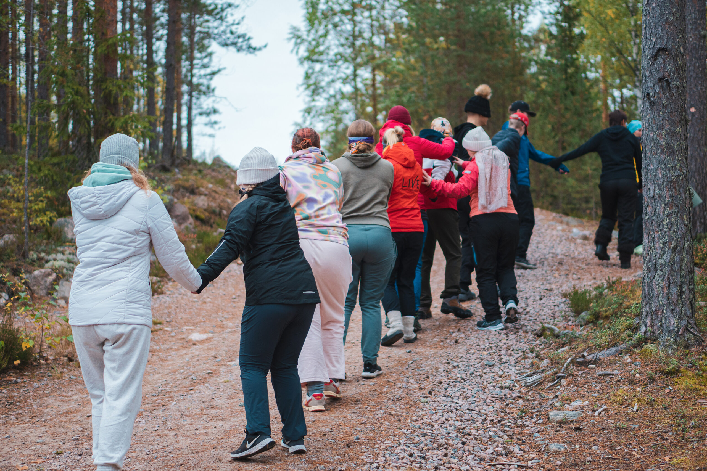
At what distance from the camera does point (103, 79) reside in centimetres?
1095

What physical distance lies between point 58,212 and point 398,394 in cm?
914

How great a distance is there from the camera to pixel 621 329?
4711 millimetres

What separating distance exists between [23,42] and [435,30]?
14489mm

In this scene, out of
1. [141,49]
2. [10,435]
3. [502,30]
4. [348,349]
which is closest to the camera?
[10,435]

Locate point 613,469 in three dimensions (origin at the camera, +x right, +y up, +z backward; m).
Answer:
(1.50, -1.35, -3.04)

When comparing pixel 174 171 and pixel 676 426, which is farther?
pixel 174 171

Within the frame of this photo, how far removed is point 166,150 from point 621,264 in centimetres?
1438

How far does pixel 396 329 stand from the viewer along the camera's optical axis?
5789mm

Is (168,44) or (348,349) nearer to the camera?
(348,349)

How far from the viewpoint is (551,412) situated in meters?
3.89

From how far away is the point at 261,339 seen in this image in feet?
10.8

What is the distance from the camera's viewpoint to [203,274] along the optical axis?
3.21 meters

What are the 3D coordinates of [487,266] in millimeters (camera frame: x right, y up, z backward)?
(1555, -354, -6098)

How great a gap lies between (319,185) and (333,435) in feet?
6.15

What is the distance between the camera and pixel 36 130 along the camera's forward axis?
980 cm

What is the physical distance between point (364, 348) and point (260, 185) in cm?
226

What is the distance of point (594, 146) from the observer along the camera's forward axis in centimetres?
866

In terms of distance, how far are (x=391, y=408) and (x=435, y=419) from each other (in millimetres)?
405

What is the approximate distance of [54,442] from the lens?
160 inches

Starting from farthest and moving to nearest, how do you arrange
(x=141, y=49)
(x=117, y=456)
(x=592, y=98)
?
(x=141, y=49)
(x=592, y=98)
(x=117, y=456)

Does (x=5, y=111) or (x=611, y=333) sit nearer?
(x=611, y=333)

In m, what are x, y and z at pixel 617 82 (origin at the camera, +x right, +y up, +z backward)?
(10.29, 5.94, -20.48)
